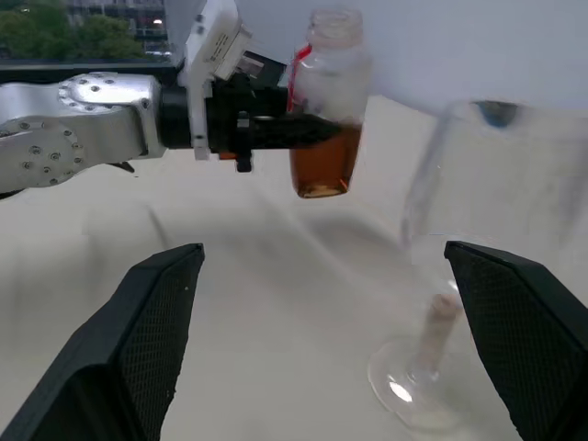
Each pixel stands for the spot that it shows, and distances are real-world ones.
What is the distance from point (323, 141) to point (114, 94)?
0.169 m

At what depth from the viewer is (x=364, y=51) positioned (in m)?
0.280

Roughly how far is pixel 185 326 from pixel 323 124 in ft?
0.798

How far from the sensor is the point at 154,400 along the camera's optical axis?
0.068 meters

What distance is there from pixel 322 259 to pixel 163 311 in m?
0.280

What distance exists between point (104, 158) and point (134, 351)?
25.2 centimetres

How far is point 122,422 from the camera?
0.061 meters

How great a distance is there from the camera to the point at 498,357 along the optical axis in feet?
0.257

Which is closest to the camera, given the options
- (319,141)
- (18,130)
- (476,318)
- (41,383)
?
(41,383)

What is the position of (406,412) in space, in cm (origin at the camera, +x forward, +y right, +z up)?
(22.3, 7.2, -11.9)

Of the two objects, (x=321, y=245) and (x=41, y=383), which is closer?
(x=41, y=383)

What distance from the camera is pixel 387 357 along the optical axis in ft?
0.838

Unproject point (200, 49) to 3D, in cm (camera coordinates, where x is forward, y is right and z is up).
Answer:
(24.7, -6.1, 11.7)

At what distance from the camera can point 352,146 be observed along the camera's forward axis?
332 millimetres

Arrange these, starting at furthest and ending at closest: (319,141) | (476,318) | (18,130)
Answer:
(319,141) → (18,130) → (476,318)

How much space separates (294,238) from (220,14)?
21.4cm

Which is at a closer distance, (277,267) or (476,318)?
(476,318)

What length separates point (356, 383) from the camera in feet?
0.783

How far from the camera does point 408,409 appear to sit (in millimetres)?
225

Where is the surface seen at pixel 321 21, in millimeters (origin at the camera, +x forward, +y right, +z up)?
(261, 23, 144)

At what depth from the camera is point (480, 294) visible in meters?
0.087

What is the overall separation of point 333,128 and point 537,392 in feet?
0.863

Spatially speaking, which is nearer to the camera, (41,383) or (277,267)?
(41,383)
